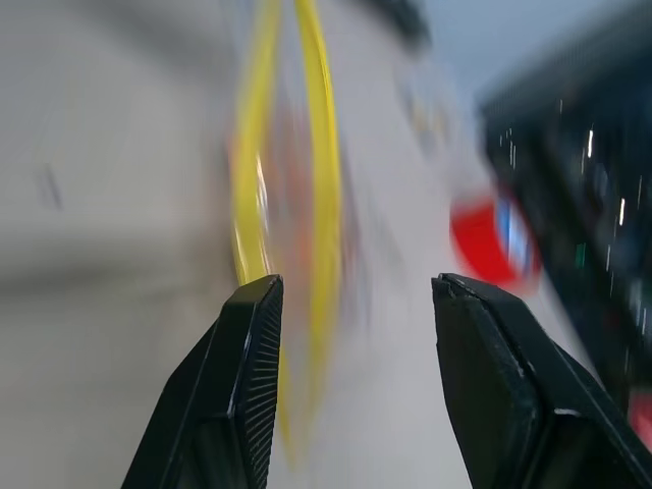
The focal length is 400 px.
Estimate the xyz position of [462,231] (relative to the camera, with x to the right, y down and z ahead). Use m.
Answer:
(0.142, -0.014, 0.410)

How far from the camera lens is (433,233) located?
38.4 centimetres

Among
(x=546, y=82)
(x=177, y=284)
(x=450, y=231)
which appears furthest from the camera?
(x=546, y=82)

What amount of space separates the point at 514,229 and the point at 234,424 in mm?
443

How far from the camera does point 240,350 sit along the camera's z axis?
67 millimetres

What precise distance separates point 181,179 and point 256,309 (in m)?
0.139

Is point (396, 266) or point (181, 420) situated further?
point (396, 266)

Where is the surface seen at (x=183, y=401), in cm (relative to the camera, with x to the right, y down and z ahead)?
(-2.1, 2.4, 6.1)

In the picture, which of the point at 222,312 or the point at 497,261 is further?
the point at 497,261

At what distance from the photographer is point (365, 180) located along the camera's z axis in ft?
1.068

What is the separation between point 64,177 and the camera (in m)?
0.156

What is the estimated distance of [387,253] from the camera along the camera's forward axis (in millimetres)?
304

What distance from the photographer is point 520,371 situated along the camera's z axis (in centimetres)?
6.2

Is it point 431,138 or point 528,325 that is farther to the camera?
point 431,138

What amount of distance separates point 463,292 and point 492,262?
337mm

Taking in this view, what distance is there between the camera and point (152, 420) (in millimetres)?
60

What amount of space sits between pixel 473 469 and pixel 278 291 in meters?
0.054

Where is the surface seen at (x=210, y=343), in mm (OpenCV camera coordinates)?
(-20, 17, 70)

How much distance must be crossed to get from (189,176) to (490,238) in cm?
29.8

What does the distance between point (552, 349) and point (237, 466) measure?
5.3cm

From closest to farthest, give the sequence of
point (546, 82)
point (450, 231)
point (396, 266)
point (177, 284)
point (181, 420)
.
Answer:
point (181, 420)
point (177, 284)
point (396, 266)
point (450, 231)
point (546, 82)

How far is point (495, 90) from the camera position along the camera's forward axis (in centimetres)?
81.0

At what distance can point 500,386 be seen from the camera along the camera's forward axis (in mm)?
61
